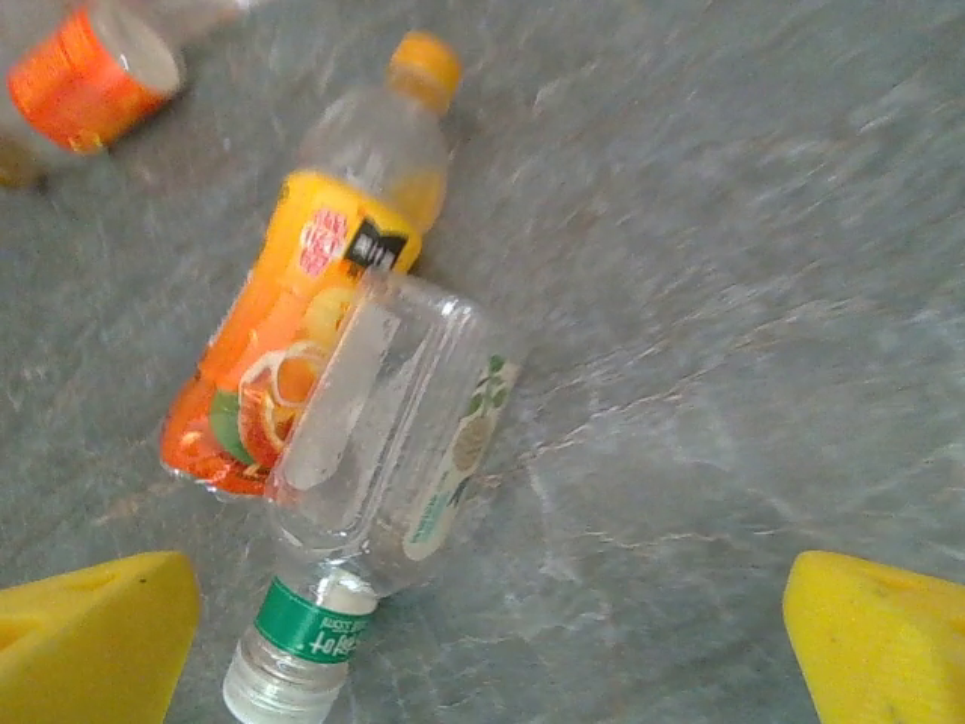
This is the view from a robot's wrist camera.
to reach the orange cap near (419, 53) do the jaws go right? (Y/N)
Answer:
N.
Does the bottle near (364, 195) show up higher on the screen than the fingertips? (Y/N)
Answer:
Y.
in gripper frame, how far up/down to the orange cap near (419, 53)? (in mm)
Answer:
Up: 80mm.
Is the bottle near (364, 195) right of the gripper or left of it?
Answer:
Left.
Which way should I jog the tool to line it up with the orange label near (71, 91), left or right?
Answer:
Left.
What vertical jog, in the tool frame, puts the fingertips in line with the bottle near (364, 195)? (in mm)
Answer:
Up: 29mm.
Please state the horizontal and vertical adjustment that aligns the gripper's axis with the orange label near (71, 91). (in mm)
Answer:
Left: 244mm, up: 63mm.
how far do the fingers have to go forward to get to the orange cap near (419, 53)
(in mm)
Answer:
214mm.
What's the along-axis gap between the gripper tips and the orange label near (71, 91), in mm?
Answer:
306mm.
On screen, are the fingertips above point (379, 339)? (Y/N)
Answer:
N.
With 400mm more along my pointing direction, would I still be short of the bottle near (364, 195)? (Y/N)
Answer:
N.
